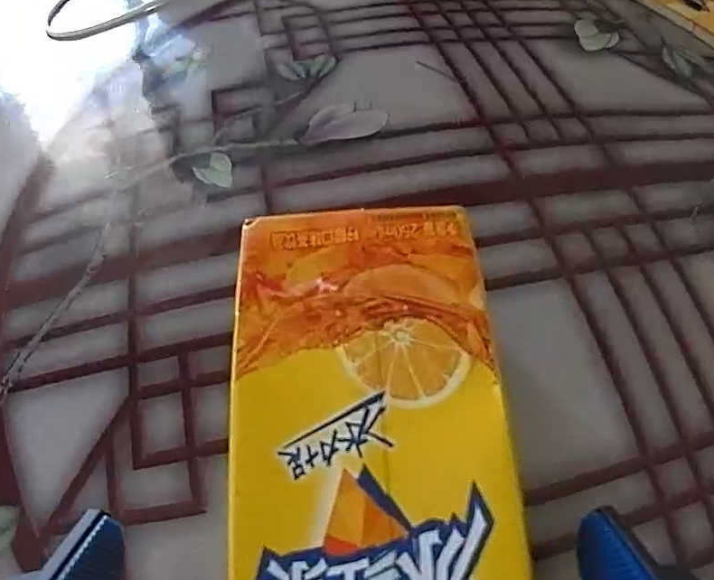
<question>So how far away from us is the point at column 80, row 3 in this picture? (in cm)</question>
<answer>31.3 cm</answer>
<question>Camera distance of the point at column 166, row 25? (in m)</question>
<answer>0.274 m</answer>
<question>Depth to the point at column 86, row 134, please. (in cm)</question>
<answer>22.2 cm</answer>
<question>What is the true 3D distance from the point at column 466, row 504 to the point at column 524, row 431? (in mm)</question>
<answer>52 mm</answer>
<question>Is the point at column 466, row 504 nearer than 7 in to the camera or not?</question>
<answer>yep</answer>
